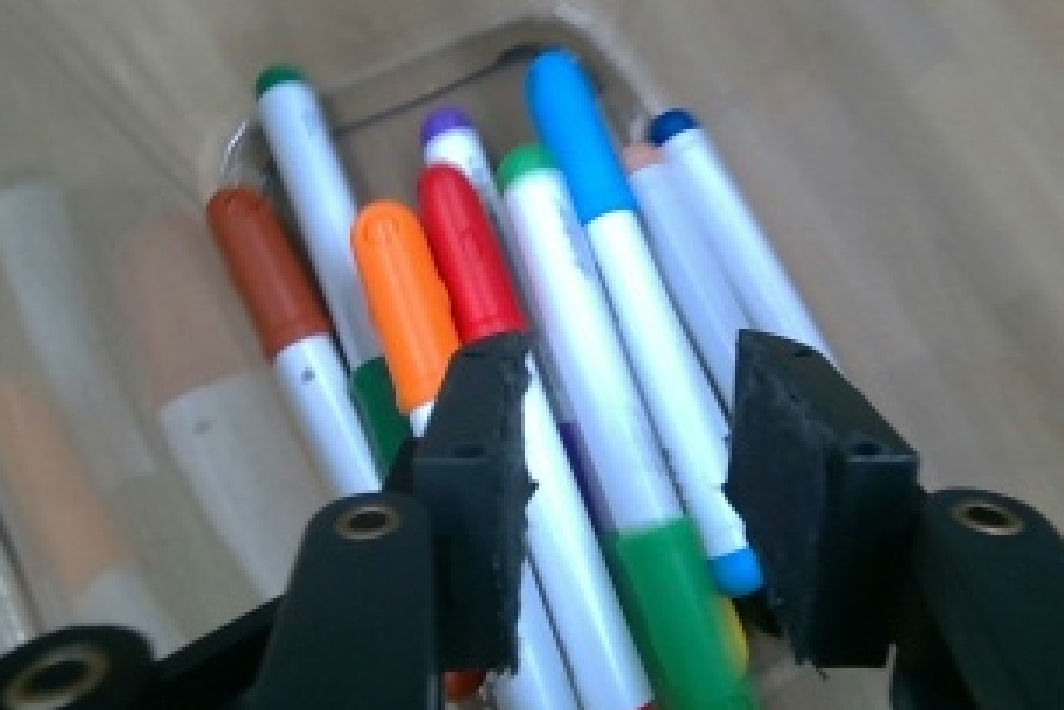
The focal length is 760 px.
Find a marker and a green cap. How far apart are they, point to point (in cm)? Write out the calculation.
Marker: pixel (687, 417), depth ≈ 17.8 cm
Green cap: pixel (526, 159), depth ≈ 18.9 cm
Gap across the image ≈ 7.4 cm
Depth gap = 18.9 - 17.8 = 1.1 cm
Distance = sqrt(gap across the image^2 + depth gap^2) = sqrt(7.4^2 + 1.1^2) = 7.5 cm
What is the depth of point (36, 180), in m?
0.204
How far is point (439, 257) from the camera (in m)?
0.174
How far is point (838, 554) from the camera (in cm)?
7.3
